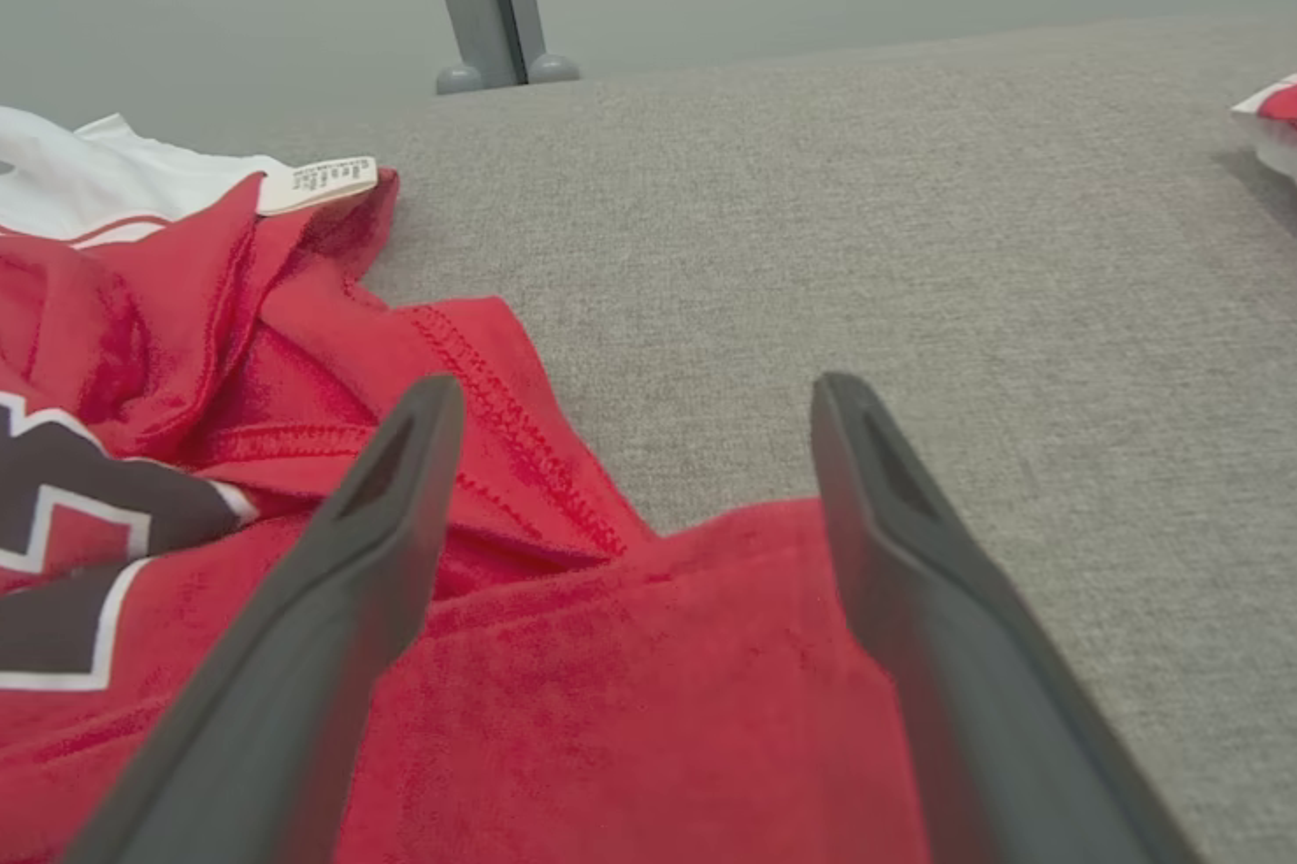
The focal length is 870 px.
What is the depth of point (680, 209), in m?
0.249
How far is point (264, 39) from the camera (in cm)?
65.8
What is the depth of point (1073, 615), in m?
0.141
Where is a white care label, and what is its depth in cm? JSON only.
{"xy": [306, 185], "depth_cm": 23.1}
